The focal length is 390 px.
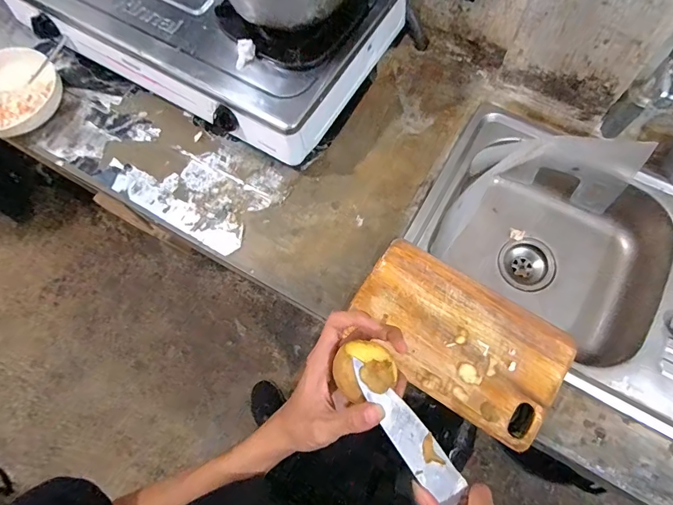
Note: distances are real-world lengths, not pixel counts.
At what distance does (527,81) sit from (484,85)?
79mm

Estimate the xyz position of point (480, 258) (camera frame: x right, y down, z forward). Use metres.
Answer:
(0.287, 0.012, 0.748)

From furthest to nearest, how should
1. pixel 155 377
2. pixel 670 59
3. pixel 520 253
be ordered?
1. pixel 155 377
2. pixel 520 253
3. pixel 670 59

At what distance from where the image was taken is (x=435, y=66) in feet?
2.439

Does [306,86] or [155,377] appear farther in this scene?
[155,377]

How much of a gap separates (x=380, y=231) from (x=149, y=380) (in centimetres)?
113.2

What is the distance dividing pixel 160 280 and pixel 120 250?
0.188 metres

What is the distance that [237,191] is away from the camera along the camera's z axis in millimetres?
707

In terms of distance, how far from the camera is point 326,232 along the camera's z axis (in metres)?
0.664

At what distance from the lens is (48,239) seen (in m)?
1.569

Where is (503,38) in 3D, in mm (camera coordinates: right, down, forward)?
(308, -393, 689)

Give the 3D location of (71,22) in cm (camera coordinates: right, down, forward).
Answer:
(-46.6, -40.9, 74.7)

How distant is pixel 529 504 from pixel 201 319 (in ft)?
4.000

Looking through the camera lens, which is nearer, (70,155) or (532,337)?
(532,337)

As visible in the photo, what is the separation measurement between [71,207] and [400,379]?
166.6cm

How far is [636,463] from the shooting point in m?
0.491

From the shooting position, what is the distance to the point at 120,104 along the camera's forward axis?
0.795 metres

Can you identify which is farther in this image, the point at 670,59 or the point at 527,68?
the point at 527,68

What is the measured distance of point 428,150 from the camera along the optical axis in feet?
2.254

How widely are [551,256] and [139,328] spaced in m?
1.358

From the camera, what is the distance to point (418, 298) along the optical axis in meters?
0.588

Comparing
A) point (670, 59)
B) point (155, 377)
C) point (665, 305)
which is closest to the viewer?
point (670, 59)

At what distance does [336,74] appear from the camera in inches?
24.60
